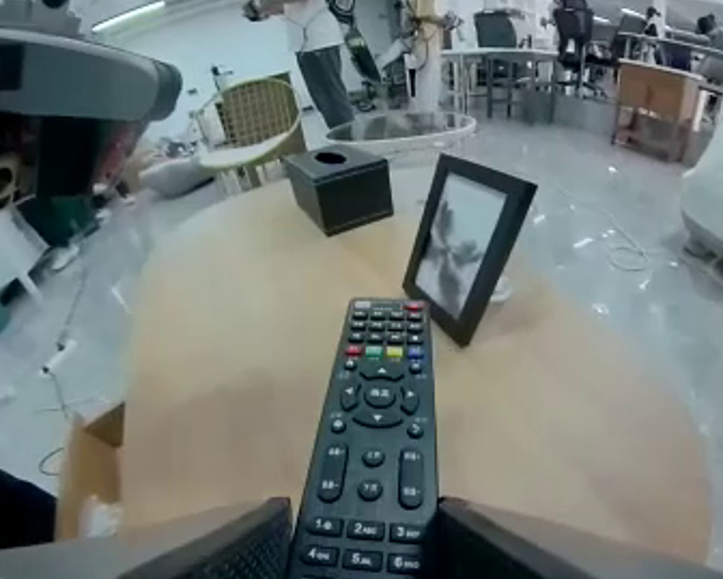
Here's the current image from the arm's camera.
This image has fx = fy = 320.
From the camera, the spot at pixel x=390, y=140 is more distant than the spot at pixel x=513, y=435 by 862 millimetres.
For the black tissue box at pixel x=341, y=186 versus the spot at pixel x=586, y=328, closer to the camera is the spot at pixel x=586, y=328.
Relative to the camera, the spot at pixel x=640, y=203 sits at a depth of 1500 millimetres.
Comparing how far the spot at pixel x=625, y=308 and the spot at pixel x=504, y=478 are from the camera, the farther is the spot at pixel x=625, y=308.
